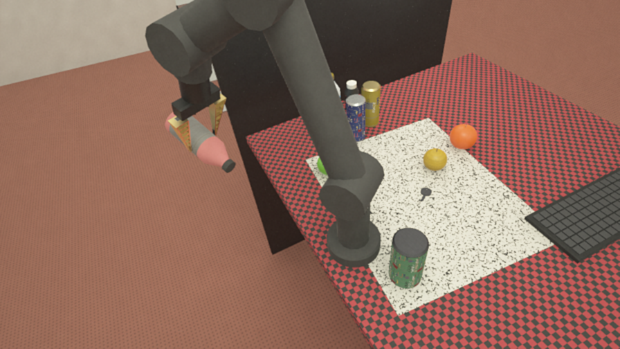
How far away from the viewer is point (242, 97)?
3.973ft

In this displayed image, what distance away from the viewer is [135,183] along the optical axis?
2.331 meters

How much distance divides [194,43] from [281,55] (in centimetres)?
15.7

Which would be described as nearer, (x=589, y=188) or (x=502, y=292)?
(x=502, y=292)

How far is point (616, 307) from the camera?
65.3 centimetres

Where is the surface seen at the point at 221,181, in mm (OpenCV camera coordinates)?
(-564, 46, 2266)

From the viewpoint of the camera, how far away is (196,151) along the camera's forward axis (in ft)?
2.620

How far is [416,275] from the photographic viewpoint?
2.227 feet

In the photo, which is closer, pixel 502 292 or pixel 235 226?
pixel 502 292

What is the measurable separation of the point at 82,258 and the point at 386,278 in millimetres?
1862

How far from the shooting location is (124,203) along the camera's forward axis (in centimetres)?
221.1

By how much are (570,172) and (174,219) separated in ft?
6.190

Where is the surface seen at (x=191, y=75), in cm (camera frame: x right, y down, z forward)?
(-20.7, -17.3, 62.2)

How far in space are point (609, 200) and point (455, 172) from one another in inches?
12.81

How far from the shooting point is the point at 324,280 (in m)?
1.711

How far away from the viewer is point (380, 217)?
2.781 ft

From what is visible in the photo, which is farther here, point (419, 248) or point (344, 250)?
point (344, 250)
